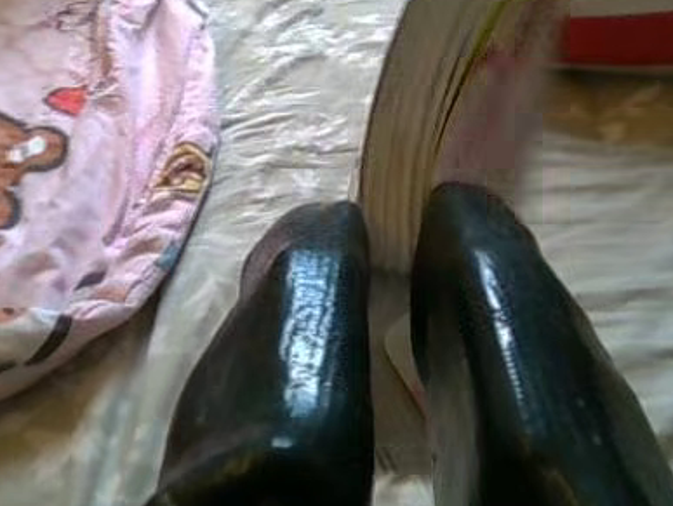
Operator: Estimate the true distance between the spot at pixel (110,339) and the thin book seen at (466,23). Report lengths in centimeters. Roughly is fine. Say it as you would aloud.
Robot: forty-nine centimetres
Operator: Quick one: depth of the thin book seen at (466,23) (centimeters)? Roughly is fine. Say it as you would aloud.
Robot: nine centimetres
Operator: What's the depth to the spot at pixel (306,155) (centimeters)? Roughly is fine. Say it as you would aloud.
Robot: seventy centimetres
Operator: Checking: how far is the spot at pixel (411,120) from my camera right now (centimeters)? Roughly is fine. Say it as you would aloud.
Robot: ten centimetres
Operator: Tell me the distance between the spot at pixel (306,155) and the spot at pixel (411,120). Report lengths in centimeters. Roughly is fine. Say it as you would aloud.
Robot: sixty-one centimetres
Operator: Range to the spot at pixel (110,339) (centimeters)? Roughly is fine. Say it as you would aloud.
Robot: fifty-four centimetres
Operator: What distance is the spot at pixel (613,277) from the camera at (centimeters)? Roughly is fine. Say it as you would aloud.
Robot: fifty-seven centimetres
